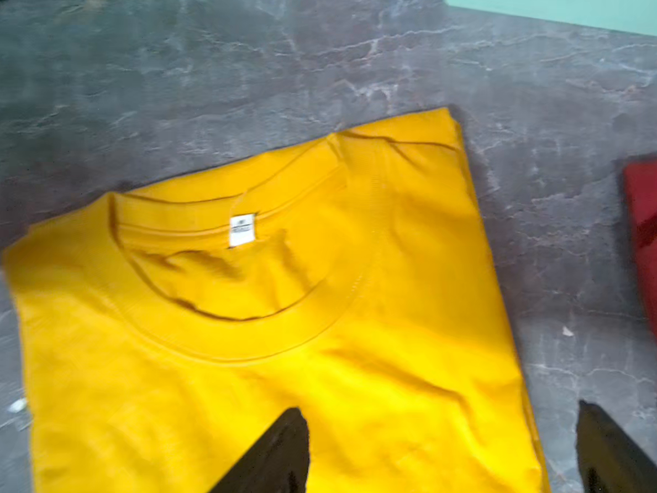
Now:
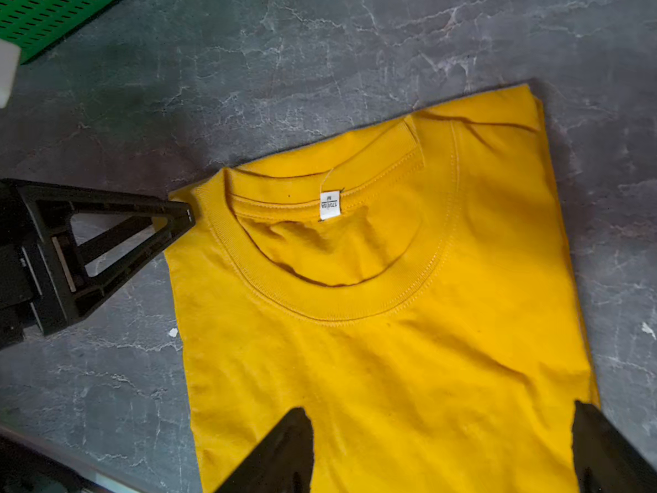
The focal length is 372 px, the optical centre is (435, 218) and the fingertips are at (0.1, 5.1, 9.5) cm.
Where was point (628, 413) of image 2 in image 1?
[557, 419]
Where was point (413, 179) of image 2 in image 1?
[336, 198]
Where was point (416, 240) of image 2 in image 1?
[340, 261]
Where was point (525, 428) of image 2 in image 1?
[461, 451]
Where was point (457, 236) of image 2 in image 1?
[384, 253]
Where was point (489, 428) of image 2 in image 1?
[424, 457]
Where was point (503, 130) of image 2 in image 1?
[426, 148]
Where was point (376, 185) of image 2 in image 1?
[295, 207]
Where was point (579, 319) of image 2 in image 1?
[508, 328]
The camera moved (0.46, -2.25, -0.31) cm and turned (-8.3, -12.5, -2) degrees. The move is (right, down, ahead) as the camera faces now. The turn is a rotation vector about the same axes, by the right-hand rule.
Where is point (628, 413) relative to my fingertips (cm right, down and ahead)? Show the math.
Same point in image 1: (557, 419)
Lens distortion: small
Corrected for the turn = (557, 419) rotated by (8.3, 12.5, 2) degrees = (636, 375)
Disparity in y = 375 - 413 = -38 px
Pixels from centre = 375 - 218 = 157 px
Depth = (focal length * move down - pixels from centre * move ahead) / disparity = (372 * (-2.25) - 157 * (-0.31)) / (-38) = (-837 - (-48.67)) / (-38) = -788.33 / (-38) = 20.7 cm
Right of the camera: about 10.8 cm
Down from the camera: about 10.1 cm
From the fingertips = (right, down, depth) - fingertips = (10.8, 10.1, 20.7) - (0.1, 5.1, 9.5) = (10.7, 5.0, 11.2) cm
Between the fingers? no
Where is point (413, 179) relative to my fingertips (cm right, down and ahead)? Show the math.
Same point in image 1: (336, 198)
Lens distortion: small
Corrected for the turn = (336, 198) rotated by (8.3, 12.5, 2) degrees = (420, 143)
Disparity in y = 143 - 179 = -36 px
Pixels from centre = 143 - 218 = -75 px
Depth = (focal length * move down - pixels from centre * move ahead) / disparity = (372 * (-2.25) - (-75) * (-0.31)) / (-36) = (-837 - 23.25) / (-36) = -860.25 / (-36) = 23.9 cm
Right of the camera: about -1.4 cm
Down from the camera: about -2.3 cm
From the fingertips = (right, down, depth) - fingertips = (-1.4, -2.3, 23.9) - (0.1, 5.1, 9.5) = (-1.5, -7.4, 14.4) cm
Between the fingers? no
